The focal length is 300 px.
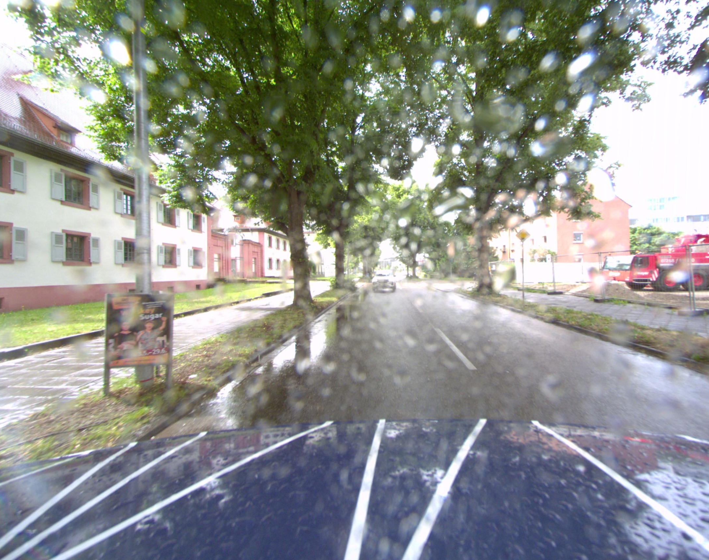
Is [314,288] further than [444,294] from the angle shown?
Yes

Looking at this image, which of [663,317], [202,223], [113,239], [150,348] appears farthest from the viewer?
[202,223]

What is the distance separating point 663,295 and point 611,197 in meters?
26.1

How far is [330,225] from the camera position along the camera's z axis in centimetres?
2065

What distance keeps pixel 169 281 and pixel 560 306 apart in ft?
79.4

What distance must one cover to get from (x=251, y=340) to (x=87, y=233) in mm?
15454

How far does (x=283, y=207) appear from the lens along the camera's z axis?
10.9 meters

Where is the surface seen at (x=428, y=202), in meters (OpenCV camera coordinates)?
(5.69, -5.86, 21.91)

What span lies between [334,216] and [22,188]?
1414cm

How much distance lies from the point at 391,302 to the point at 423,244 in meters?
35.6

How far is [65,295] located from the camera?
619 inches

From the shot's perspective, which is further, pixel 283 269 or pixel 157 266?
pixel 283 269

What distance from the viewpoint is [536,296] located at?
15.3m

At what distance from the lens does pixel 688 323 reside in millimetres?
7183

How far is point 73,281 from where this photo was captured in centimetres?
1616

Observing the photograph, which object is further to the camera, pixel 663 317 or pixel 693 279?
pixel 663 317

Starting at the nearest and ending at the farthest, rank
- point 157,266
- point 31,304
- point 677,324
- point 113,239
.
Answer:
point 677,324, point 31,304, point 113,239, point 157,266

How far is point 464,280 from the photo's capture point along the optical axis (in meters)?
40.9

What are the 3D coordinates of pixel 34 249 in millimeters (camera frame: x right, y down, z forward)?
(-13915, -1375, 14494)

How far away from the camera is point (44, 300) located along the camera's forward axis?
14867 mm

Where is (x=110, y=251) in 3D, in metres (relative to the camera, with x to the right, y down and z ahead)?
(-13.51, -1.61, 18.06)

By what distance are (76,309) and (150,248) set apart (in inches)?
334

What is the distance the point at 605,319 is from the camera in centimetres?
832
